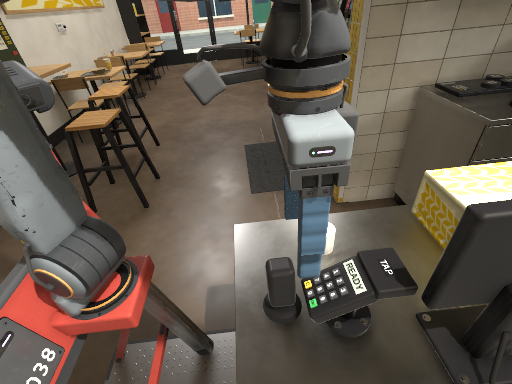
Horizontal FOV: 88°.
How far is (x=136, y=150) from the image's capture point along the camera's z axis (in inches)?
132.05

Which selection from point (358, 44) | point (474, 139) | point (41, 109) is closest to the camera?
point (41, 109)

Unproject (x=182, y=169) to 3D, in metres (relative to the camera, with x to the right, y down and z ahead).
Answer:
(-0.796, -0.244, 2.878)

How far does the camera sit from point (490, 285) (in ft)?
1.316

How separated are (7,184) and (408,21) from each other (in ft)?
6.147

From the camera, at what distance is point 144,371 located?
1.138 meters

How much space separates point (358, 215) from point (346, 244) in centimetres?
13.5

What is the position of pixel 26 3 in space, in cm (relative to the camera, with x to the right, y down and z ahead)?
(-293.1, -240.8, 339.5)

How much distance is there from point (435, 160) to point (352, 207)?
699 mm

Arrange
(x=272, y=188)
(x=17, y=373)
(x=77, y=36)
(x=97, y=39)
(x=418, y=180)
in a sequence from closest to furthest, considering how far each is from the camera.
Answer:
(x=17, y=373) < (x=418, y=180) < (x=272, y=188) < (x=77, y=36) < (x=97, y=39)

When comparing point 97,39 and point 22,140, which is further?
point 97,39

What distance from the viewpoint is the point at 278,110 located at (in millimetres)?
216

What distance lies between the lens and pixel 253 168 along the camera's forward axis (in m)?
2.762

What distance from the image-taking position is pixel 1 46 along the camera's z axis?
9.442 feet

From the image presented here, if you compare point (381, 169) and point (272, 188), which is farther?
point (272, 188)

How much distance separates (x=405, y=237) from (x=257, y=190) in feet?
5.743

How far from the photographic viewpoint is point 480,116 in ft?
4.182

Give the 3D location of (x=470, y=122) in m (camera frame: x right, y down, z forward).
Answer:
(1.086, -0.352, 1.346)

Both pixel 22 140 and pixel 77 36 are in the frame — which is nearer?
pixel 22 140

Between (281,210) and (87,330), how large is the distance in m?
1.757

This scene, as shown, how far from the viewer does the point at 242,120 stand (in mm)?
3887

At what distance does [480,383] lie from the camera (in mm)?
456

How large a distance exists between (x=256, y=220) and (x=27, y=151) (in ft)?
5.916
